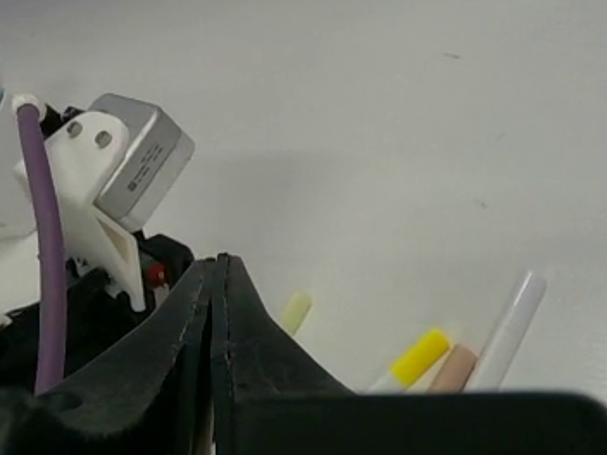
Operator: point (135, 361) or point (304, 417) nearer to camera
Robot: point (304, 417)
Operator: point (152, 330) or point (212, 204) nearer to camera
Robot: point (152, 330)
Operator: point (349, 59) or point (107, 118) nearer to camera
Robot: point (107, 118)
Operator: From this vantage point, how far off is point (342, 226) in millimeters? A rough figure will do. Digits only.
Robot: 388
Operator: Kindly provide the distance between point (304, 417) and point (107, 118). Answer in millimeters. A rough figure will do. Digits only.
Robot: 216
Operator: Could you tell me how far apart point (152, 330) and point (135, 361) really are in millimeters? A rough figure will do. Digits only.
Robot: 12
